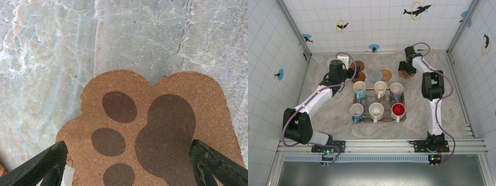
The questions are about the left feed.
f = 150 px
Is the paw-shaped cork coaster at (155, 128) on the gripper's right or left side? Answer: right
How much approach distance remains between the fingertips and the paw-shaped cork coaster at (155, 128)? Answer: 0.010 metres
